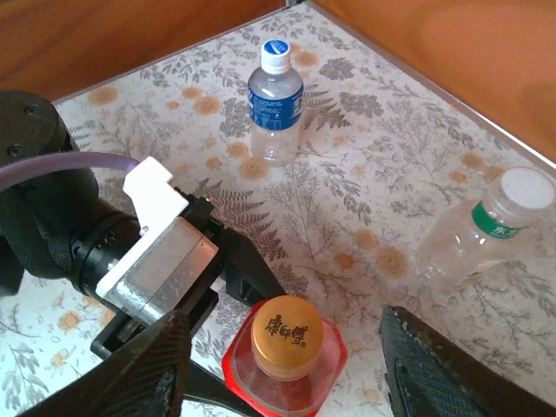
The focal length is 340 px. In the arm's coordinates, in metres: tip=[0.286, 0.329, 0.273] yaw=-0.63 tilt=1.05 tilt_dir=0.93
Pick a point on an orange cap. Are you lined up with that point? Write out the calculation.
Orange cap: pixel (287, 334)
Where the gripper would land if lowered vertically: (285, 353)
Gap right in the image ≈ 0.001 m
Gap up in the image ≈ 0.007 m
Image right, in the arm's axes = (cos(yaw), sin(yaw)) = (cos(-0.63), sin(-0.63)) = (0.808, -0.589)
Image up, in the arm's axes = (-sin(yaw), cos(yaw)) = (0.589, 0.808)
Move = gap right * image right + gap up * image up = 0.001 * (0.808, -0.589) + 0.007 * (0.589, 0.808) = (0.005, 0.005) m
Goal = tip + move = (0.286, 0.329) + (0.005, 0.005) = (0.291, 0.334) m
Length of the move = sqrt(0.005^2 + 0.005^2) = 0.007 m
Lined up (within 0.02 m)? 0.007 < 0.02, so yes
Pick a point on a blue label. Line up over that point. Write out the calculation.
Blue label: pixel (275, 104)
Where the gripper would land if lowered vertically: (285, 353)
Gap right in the image ≈ -0.004 m
Gap up in the image ≈ 0.274 m
Image right, in the arm's axes = (cos(yaw), sin(yaw)) = (cos(-0.63), sin(-0.63)) = (0.808, -0.589)
Image up, in the arm's axes = (-sin(yaw), cos(yaw)) = (0.589, 0.808)
Move = gap right * image right + gap up * image up = -0.004 * (0.808, -0.589) + 0.274 * (0.589, 0.808) = (0.158, 0.224) m
Goal = tip + move = (0.286, 0.329) + (0.158, 0.224) = (0.444, 0.553) m
Length of the move = sqrt(0.158^2 + 0.224^2) = 0.274 m
Already lined up (within 0.02 m)? 0.274 >= 0.02, so no
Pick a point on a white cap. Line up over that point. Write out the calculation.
White cap: pixel (526, 189)
Where the gripper would land if lowered vertically: (285, 353)
Gap right in the image ≈ 0.178 m
Gap up in the image ≈ 0.120 m
Image right, in the arm's axes = (cos(yaw), sin(yaw)) = (cos(-0.63), sin(-0.63)) = (0.808, -0.589)
Image up, in the arm's axes = (-sin(yaw), cos(yaw)) = (0.589, 0.808)
Move = gap right * image right + gap up * image up = 0.178 * (0.808, -0.589) + 0.120 * (0.589, 0.808) = (0.215, -0.008) m
Goal = tip + move = (0.286, 0.329) + (0.215, -0.008) = (0.501, 0.321) m
Length of the move = sqrt(0.215^2 + (-0.008)^2) = 0.215 m
Already lined up (within 0.02 m)? 0.215 >= 0.02, so no
